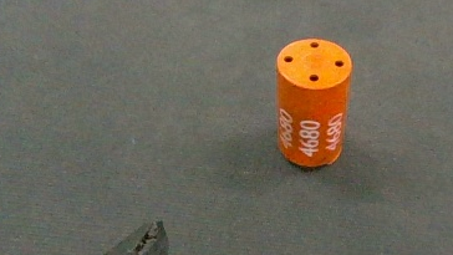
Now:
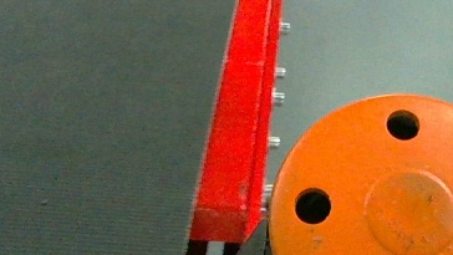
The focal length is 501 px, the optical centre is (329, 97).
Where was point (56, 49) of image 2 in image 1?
out of view
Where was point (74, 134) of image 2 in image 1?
out of view
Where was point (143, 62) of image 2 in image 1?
out of view
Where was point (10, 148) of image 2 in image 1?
out of view
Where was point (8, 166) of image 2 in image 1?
out of view
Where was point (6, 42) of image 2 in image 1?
[414, 167]
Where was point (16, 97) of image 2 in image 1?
out of view
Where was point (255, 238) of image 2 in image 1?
on the gripper
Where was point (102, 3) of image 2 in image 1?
out of view
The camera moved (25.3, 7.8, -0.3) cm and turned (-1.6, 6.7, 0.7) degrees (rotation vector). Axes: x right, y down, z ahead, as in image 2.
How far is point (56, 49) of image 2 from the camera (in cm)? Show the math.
In image 1: out of view, so can't triangulate
Depth by eye ≈ 36.3 cm
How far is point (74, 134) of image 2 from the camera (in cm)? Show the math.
In image 1: out of view, so can't triangulate
Depth by eye ≈ 31.2 cm
